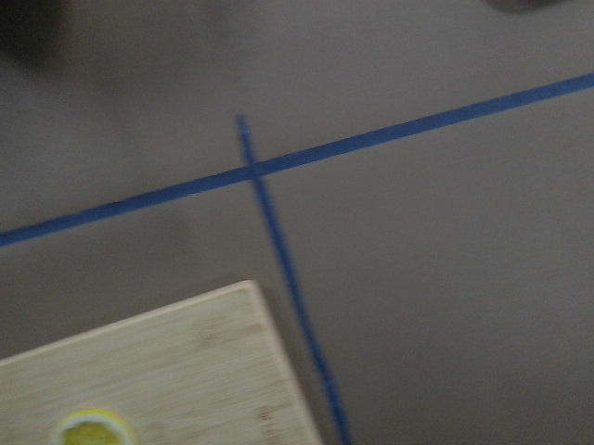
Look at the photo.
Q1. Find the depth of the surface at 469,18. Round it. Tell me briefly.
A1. Close to 31cm.

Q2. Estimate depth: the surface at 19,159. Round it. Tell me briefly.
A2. Close to 31cm.

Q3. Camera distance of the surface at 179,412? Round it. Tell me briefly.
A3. About 31cm from the camera.

